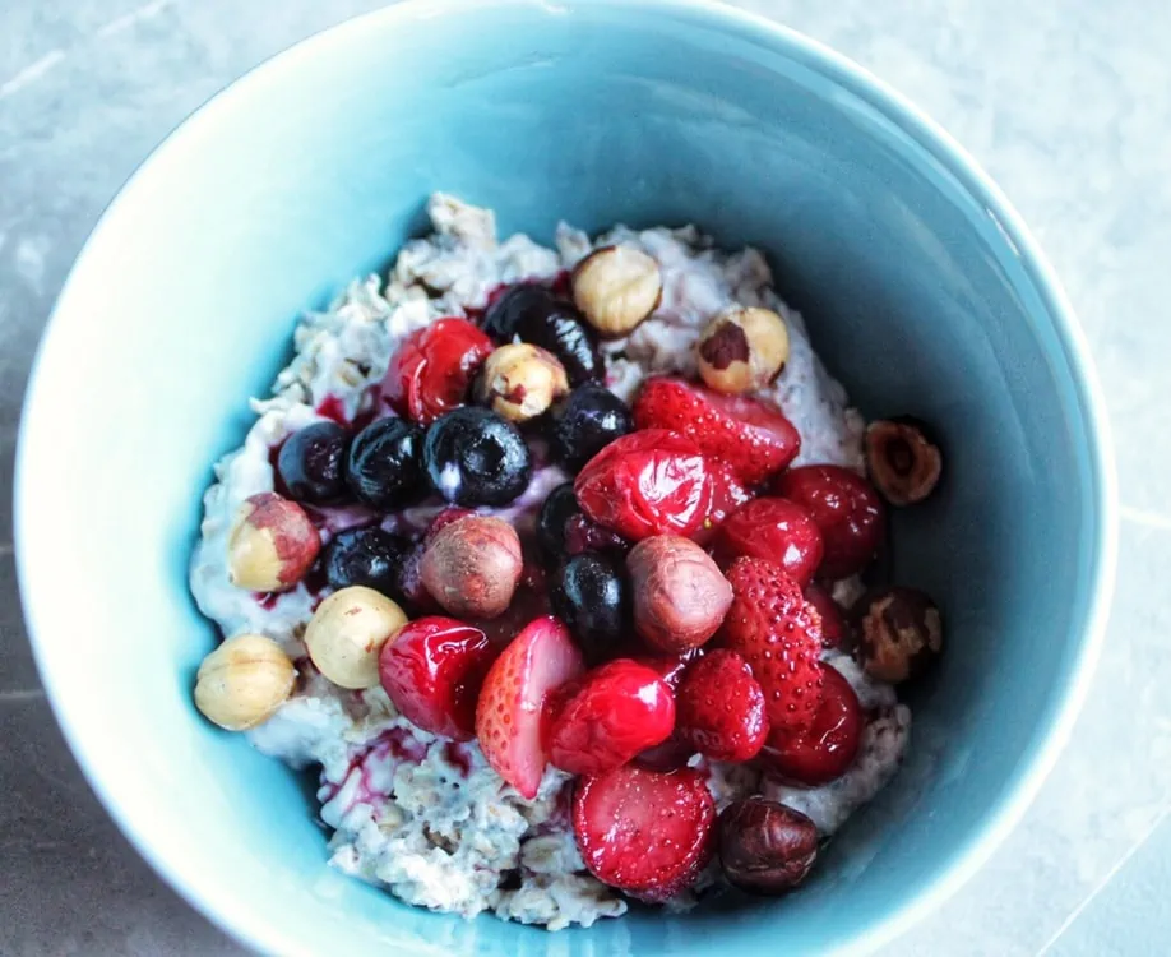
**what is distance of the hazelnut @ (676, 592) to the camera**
~23.3 cm

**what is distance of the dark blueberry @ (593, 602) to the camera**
~23.7 cm

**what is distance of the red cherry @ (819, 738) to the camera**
~24.4 cm

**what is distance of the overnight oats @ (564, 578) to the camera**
~24.1 cm

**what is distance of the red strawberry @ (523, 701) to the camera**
~23.3 cm

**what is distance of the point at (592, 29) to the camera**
~25.1 cm

